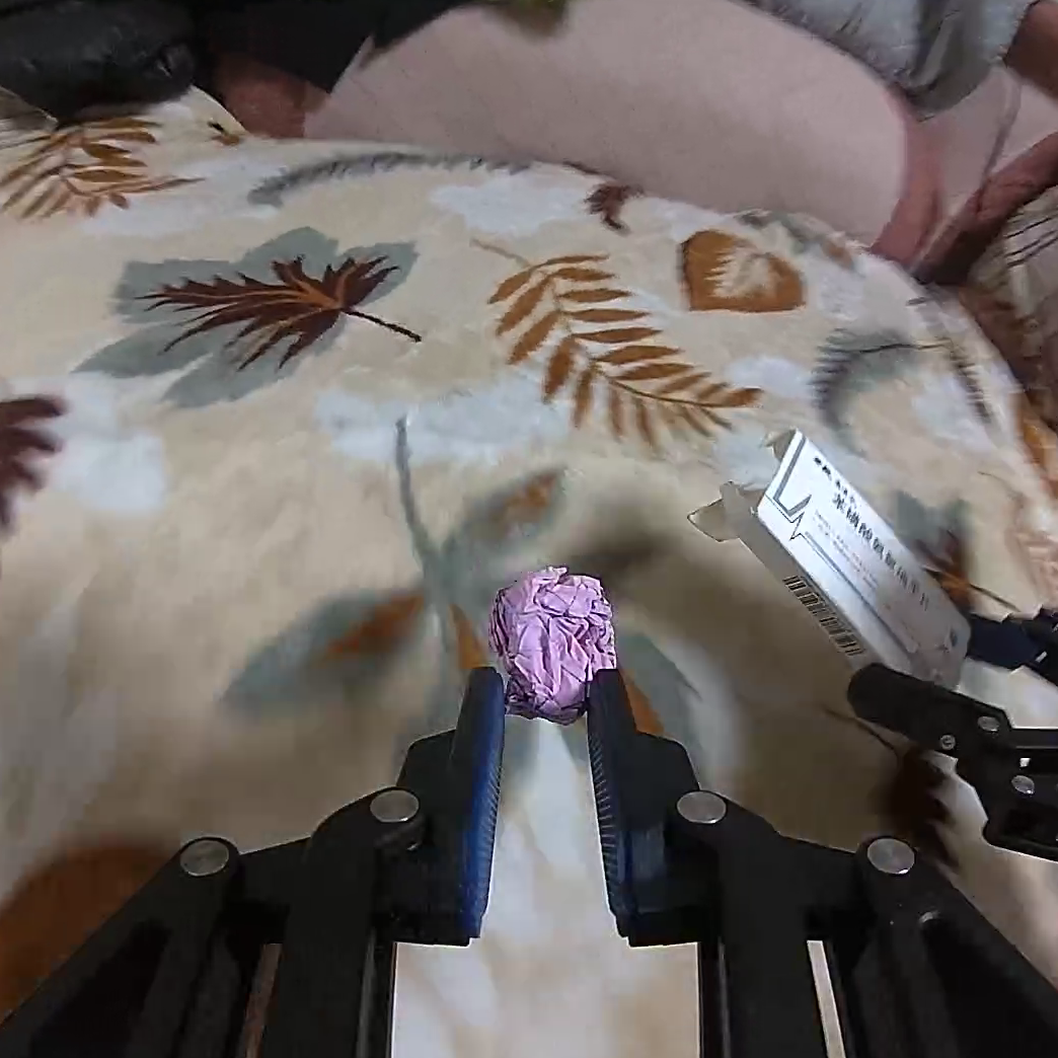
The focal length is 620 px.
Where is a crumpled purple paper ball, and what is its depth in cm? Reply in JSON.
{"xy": [553, 653], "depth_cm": 12.0}
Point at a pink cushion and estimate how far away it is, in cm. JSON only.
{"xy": [613, 121], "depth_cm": 45.1}
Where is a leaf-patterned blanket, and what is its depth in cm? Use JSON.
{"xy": [199, 455], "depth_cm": 20.1}
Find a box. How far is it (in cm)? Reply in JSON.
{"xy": [857, 576], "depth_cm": 17.4}
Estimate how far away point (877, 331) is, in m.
0.456
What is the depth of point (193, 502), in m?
0.191
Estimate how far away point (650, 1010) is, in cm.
13.9
